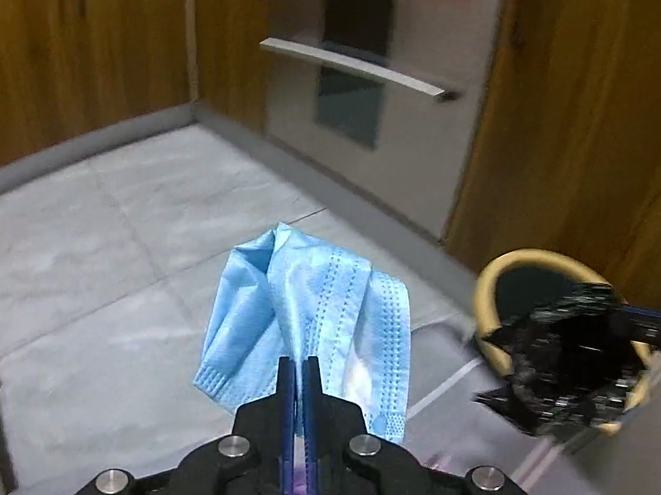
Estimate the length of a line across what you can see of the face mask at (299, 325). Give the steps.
Real span ≈ 7.9 cm
Edges: (211, 310), (409, 345)
Span in the image = √((409 − 211)² + (345 − 310)²) = 201 px
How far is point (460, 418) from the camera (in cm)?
32.6
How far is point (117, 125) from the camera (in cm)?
119.9
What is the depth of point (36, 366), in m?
0.598
